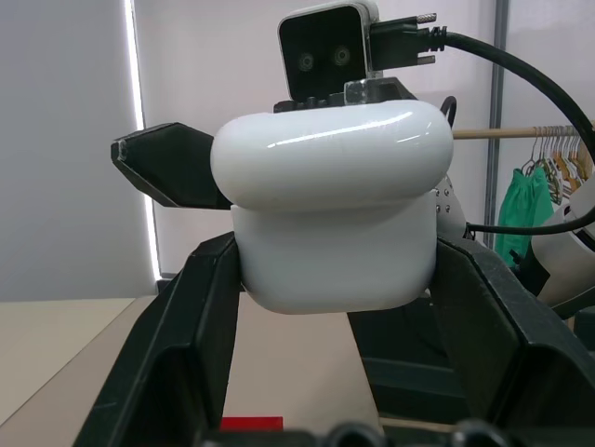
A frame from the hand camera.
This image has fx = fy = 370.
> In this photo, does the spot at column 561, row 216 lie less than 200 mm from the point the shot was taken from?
no
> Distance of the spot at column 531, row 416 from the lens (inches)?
2.4 in
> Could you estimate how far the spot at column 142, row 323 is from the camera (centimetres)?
6.4 cm
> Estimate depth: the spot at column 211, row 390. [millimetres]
67 mm
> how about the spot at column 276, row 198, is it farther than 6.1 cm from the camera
yes
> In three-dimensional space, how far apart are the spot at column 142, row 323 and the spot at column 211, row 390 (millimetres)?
17 mm
